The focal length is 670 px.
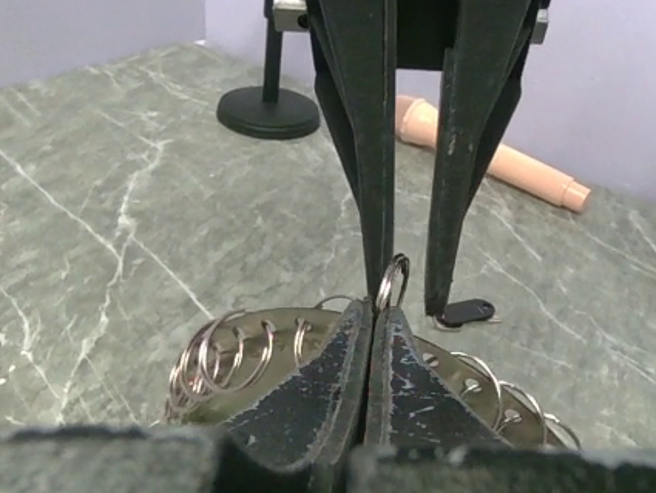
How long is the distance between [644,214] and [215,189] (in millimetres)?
426

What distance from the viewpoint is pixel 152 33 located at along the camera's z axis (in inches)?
34.38

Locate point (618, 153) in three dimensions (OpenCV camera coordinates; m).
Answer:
(0.325, -0.104, 0.711)

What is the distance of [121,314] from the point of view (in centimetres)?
45.6

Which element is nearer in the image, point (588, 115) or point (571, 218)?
point (571, 218)

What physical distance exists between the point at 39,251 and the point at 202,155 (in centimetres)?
19.3

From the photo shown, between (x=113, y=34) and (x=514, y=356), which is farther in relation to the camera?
(x=113, y=34)

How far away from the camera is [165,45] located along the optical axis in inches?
35.16

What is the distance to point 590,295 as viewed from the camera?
52.2cm

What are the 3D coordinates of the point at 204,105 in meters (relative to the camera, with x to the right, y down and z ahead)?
(-0.131, -0.153, 0.745)

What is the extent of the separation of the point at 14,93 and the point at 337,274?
424mm

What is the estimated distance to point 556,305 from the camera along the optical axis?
507 mm

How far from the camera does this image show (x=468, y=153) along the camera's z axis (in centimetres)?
14.5

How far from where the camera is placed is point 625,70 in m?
0.668

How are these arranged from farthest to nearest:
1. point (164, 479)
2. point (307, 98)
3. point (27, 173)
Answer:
point (307, 98), point (27, 173), point (164, 479)

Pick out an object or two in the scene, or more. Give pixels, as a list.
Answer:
- ring band [233, 348]

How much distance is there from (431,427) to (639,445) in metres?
0.379

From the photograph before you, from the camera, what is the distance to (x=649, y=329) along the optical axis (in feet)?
1.617
